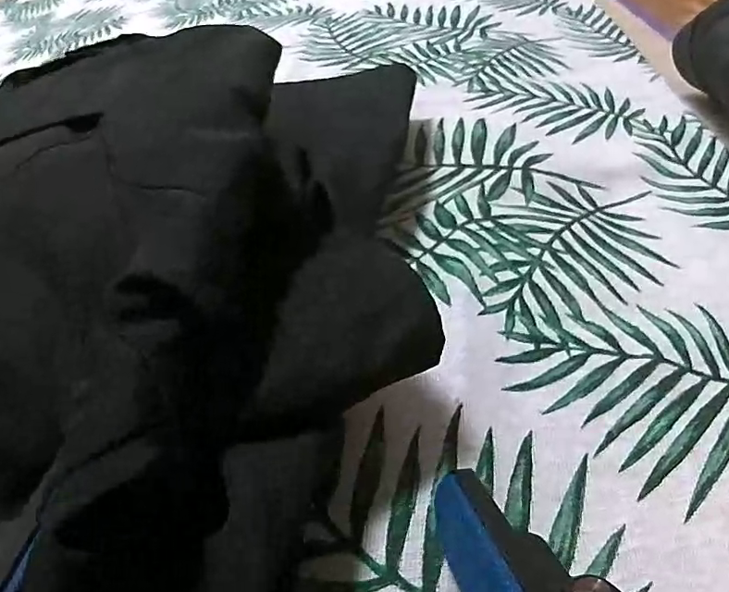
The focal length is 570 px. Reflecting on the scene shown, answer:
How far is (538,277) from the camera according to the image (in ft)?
0.65

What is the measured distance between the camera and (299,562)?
123mm

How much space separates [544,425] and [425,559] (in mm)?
53

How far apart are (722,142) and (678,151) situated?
30mm

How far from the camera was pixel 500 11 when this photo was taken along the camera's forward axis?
1.379ft

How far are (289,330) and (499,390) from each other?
7.0 centimetres

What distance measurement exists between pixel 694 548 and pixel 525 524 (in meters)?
0.05

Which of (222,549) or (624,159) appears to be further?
(624,159)

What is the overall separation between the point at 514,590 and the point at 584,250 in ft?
0.52

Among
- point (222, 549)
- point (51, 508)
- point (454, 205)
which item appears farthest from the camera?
point (454, 205)

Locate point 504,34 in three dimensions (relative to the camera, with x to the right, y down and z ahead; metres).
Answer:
(0.110, -0.192, 0.383)

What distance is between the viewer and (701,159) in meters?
0.25

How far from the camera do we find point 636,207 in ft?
0.75

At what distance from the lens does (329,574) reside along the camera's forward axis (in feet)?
0.40

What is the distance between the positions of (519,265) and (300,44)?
0.28 meters

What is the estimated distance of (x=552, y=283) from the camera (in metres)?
0.20

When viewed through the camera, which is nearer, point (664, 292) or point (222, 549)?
point (222, 549)

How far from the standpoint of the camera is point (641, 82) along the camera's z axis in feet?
1.04

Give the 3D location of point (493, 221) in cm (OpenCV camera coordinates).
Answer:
(5.2, -3.0, 22.4)

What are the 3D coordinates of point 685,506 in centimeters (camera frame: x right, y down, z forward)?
(8.8, 5.3, 12.6)

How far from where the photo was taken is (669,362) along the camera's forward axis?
163mm

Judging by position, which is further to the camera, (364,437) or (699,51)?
(699,51)

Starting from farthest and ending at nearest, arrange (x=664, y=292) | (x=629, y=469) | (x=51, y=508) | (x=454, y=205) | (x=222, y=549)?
(x=454, y=205), (x=664, y=292), (x=629, y=469), (x=222, y=549), (x=51, y=508)
